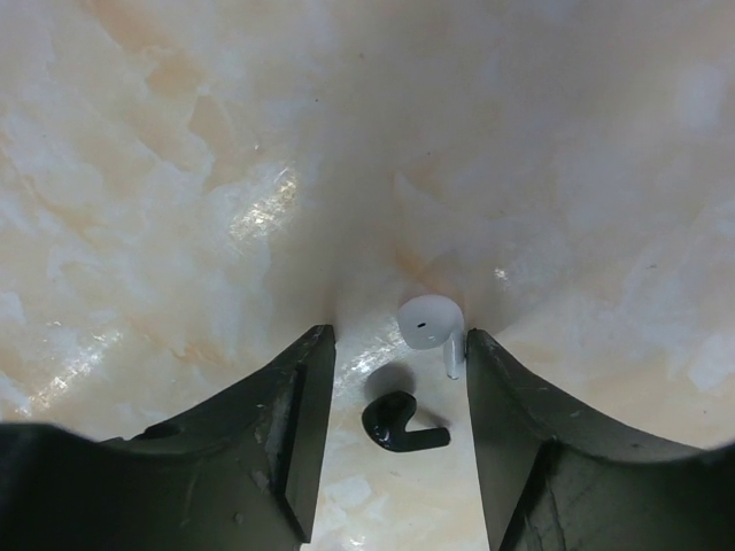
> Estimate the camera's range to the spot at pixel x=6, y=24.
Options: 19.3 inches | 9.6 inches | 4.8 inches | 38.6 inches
4.8 inches
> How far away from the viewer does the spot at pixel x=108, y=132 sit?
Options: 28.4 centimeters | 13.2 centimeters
13.2 centimeters
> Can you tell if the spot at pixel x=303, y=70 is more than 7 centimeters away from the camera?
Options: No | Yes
Yes
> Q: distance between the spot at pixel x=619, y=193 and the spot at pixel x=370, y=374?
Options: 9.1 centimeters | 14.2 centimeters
9.1 centimeters
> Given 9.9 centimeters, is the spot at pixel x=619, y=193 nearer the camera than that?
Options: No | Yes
No
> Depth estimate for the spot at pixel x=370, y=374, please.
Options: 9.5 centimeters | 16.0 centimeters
16.0 centimeters
